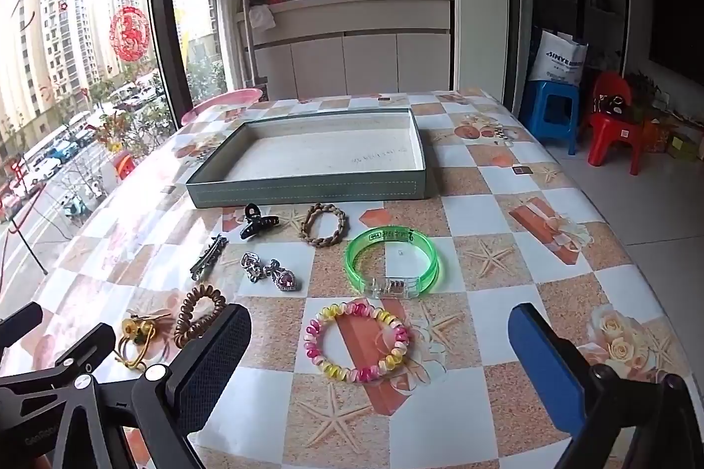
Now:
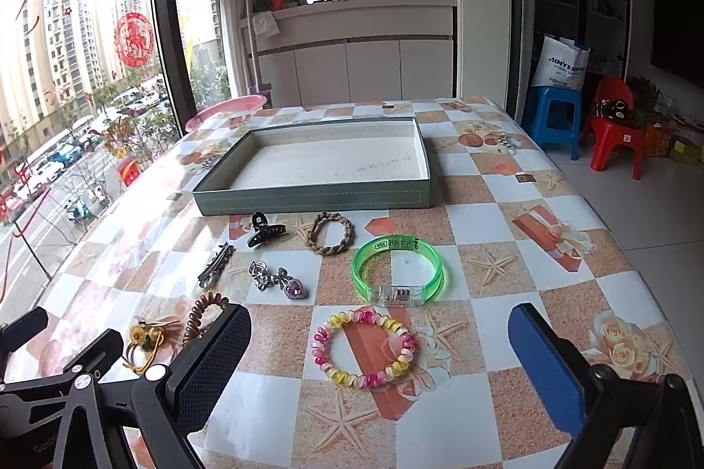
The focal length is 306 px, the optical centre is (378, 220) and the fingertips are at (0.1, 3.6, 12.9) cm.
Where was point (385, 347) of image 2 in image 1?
[378, 340]
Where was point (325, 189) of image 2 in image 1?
[319, 180]
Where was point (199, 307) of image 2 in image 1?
[191, 300]
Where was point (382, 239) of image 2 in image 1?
[377, 230]
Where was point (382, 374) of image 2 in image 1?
[375, 368]
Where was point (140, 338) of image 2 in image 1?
[132, 331]
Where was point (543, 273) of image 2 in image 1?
[540, 265]
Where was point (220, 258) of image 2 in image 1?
[213, 250]
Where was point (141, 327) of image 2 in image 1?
[133, 321]
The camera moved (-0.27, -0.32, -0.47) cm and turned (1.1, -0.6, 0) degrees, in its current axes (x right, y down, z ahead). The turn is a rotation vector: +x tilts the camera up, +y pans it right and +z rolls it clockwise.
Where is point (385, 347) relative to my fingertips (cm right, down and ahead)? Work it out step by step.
Same point in image 1: (378, 340)
Lens distortion: small
With the camera's turn undone = (378, 340) rotated by (-1.1, 0.6, 0) degrees = (381, 347)
Parallax in x = 381 - 385 = -4 px, too small to triangulate
Estimated depth ~ 20.8 cm
Right of the camera ~ 0.5 cm
Down from the camera ~ 9.2 cm
Offset = (right, down, depth) - fingertips = (0.5, 9.2, 20.8) - (0.1, 3.6, 12.9) = (0.4, 5.6, 7.9) cm
Between the fingers? no
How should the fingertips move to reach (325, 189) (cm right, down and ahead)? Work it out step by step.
Same point in image 1: (319, 180)
Lens distortion: small
With the camera's turn undone = (319, 180) rotated by (-1.1, 0.6, 0) degrees = (322, 186)
Parallax in x = 322 - 325 = -3 px, too small to triangulate
Estimated depth ~ 32.3 cm
Right of the camera = (x - centre x) * depth / focal length = (325 - 378) * 32.3 / 306 = -5.6 cm
Down from the camera = (y - centre y) * depth / focal length = (189 - 220) * 32.3 / 306 = -3.3 cm
Offset = (right, down, depth) - fingertips = (-5.6, -3.3, 32.3) - (0.1, 3.6, 12.9) = (-5.7, -6.9, 19.4) cm
Between the fingers? no
